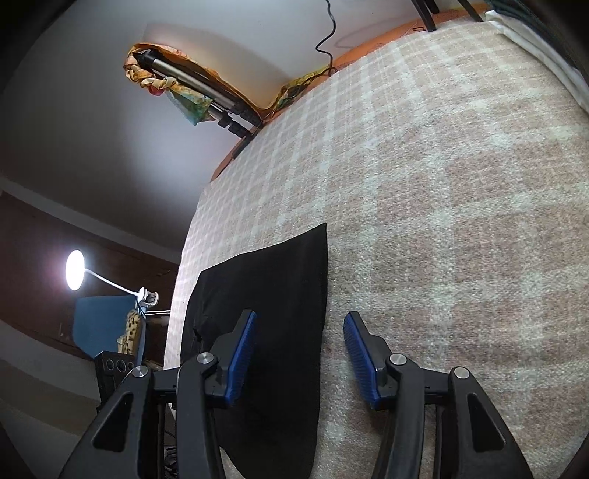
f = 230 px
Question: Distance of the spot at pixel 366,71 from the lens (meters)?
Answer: Roughly 0.190 meters.

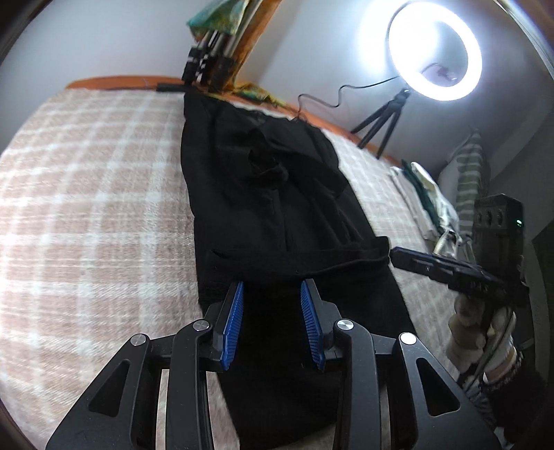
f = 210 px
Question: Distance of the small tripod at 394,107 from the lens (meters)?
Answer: Roughly 0.384 meters.

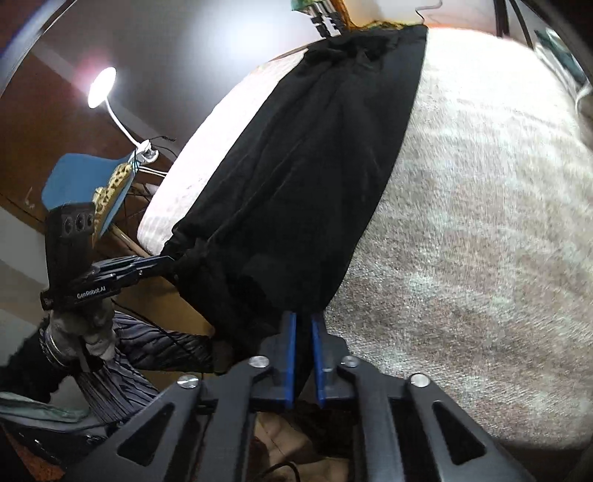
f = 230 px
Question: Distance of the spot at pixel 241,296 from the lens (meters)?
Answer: Roughly 0.161 meters.

